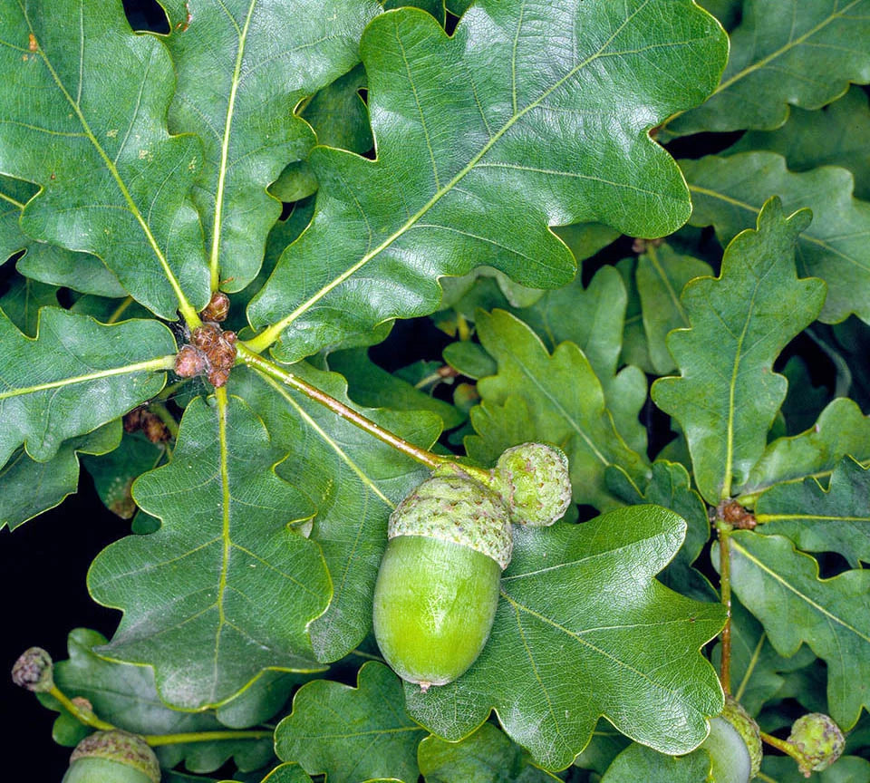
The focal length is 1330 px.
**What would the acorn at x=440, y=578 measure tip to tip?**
It measures roughly 3.2 cm.

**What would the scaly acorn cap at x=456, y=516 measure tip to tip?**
It measures roughly 1.7 cm.

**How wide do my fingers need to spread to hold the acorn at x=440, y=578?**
Just about 1.8 cm.

